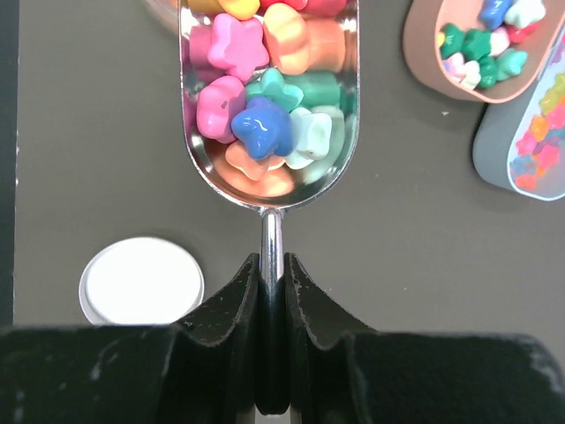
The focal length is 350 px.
### Is the metal scoop at pixel 269,97 nearer to the camera than point 66,176, or the other way round?
The metal scoop at pixel 269,97 is closer to the camera.

### Is the grey tray at pixel 494,155 nearer to the camera than the brown tray at pixel 424,53, or the other way round?
The brown tray is closer to the camera.

### Is point 470,56 nearer to the camera than point 240,147, or the other way round?
Point 240,147 is closer to the camera.

